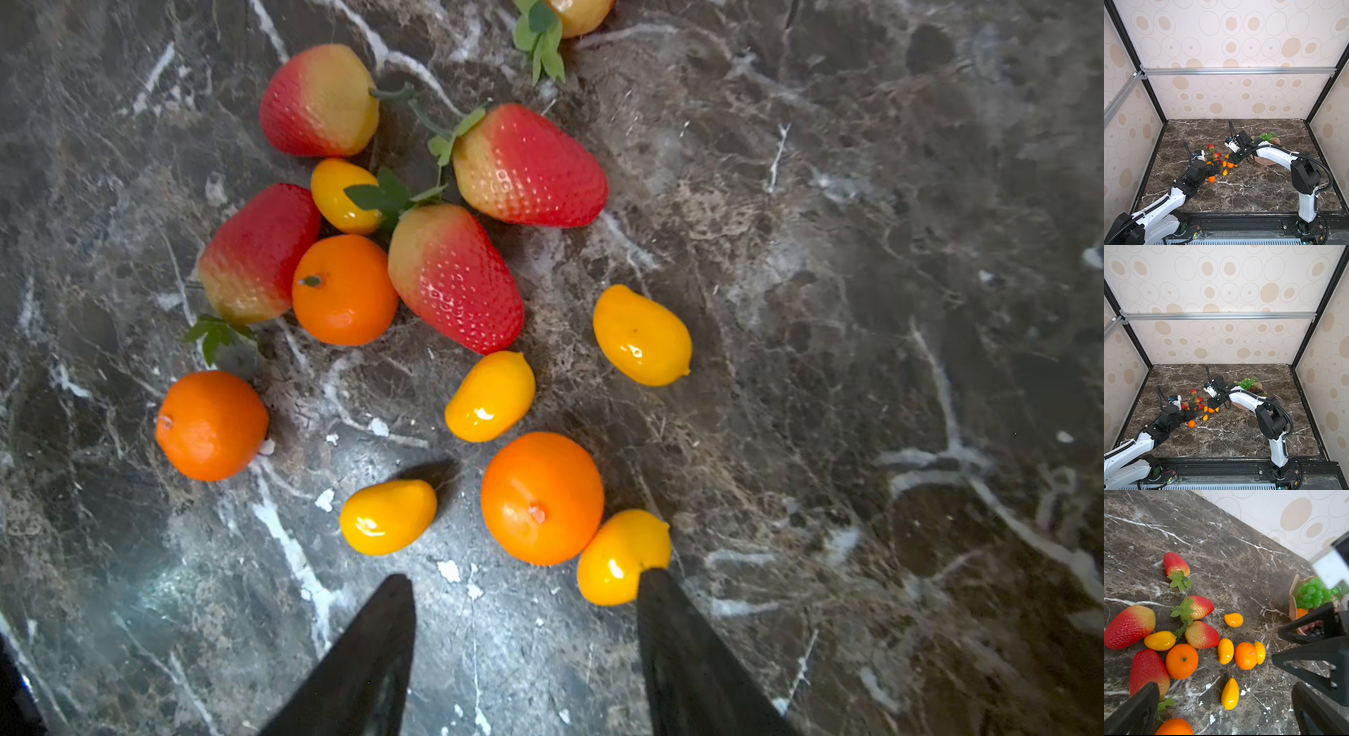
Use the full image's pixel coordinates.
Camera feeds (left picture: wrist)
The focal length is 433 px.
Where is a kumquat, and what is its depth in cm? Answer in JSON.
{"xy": [621, 558], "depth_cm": 14.8}
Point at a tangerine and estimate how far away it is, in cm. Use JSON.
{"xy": [541, 499], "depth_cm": 14.4}
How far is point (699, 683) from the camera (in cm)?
6.4
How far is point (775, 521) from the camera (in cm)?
15.8
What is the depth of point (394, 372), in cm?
19.0
